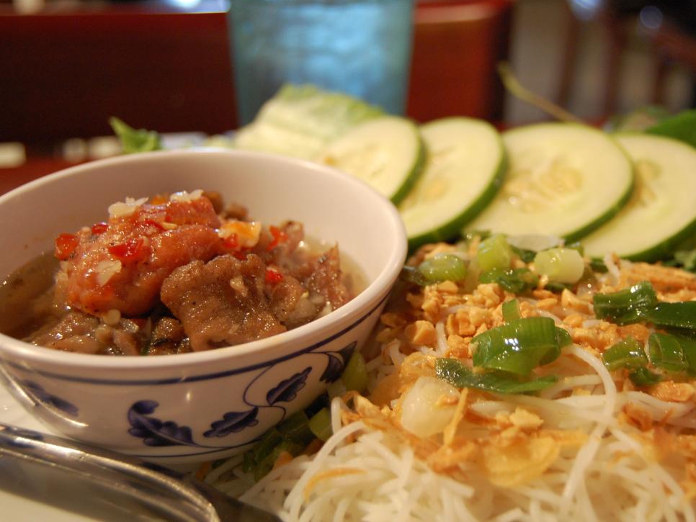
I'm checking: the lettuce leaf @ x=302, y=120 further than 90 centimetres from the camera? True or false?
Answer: False.
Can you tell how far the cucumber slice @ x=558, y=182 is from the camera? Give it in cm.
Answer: About 30.2 centimetres.
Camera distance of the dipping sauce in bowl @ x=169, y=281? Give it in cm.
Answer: About 22.1 centimetres.
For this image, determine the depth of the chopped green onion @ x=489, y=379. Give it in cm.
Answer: About 22.0 centimetres.
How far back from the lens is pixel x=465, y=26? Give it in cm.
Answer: About 48.3 centimetres.
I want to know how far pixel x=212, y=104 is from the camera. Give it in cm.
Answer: About 47.3 centimetres.
